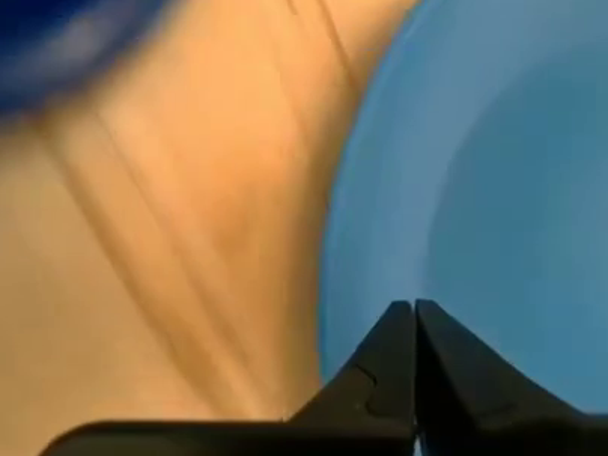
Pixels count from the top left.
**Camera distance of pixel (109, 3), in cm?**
Roughly 9.4 cm from the viewpoint.

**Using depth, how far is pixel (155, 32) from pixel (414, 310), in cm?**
About 8.0 cm apart.

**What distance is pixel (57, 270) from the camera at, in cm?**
It's roughly 10.1 cm from the lens.

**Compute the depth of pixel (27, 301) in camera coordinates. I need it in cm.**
I'd say 9.8 cm.

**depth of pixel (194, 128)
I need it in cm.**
About 11.3 cm.

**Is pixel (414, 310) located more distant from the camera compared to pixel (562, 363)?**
No

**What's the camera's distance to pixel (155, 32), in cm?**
About 10.9 cm from the camera.

